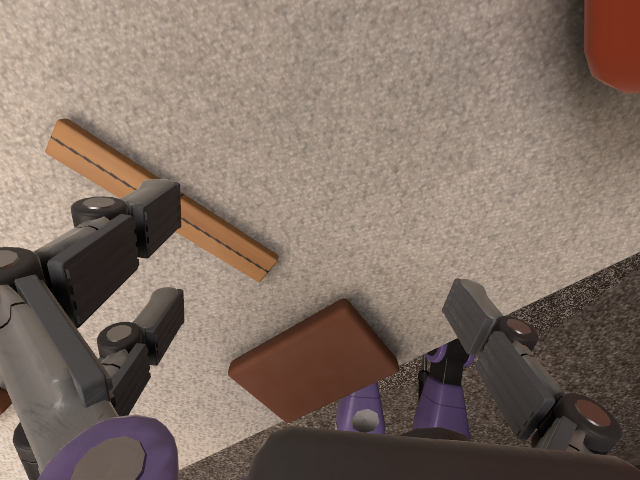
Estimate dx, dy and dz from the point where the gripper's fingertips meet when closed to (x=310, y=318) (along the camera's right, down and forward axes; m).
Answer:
(-0.010, 0.063, 0.176)

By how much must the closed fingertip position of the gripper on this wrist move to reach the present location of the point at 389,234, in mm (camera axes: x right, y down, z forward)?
(64, -23, 141)

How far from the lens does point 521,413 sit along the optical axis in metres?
0.103

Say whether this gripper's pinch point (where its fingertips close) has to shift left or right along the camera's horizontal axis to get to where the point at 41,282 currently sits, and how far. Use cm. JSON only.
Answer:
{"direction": "left", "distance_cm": 5.8}

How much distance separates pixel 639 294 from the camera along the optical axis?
4.170ft

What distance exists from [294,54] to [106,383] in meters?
0.236

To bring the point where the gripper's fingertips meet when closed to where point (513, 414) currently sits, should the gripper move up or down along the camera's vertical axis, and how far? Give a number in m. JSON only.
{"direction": "down", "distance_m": 0.041}

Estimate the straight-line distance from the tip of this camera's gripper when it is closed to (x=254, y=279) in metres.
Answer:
0.163

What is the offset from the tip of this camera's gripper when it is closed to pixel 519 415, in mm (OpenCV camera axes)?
(65, 39, -50)

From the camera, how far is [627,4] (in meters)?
0.171

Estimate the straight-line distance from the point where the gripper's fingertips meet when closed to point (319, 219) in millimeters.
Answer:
138

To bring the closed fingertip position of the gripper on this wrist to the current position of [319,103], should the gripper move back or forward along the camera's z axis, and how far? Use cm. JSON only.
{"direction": "forward", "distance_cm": 9.0}

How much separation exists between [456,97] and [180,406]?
0.454m

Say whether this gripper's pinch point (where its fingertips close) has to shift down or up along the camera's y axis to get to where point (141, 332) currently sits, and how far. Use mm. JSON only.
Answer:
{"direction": "down", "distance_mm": 19}

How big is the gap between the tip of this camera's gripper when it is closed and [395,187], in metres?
0.151

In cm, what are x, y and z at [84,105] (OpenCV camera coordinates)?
(-17.9, -10.2, 24.2)

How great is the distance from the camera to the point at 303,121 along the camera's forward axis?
9.79 inches

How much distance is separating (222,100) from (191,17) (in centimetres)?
5.4

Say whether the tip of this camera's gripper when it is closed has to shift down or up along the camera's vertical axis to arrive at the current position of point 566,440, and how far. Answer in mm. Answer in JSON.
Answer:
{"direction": "down", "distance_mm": 35}

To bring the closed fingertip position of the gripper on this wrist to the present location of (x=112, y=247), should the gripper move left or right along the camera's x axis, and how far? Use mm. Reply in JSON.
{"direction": "left", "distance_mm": 59}
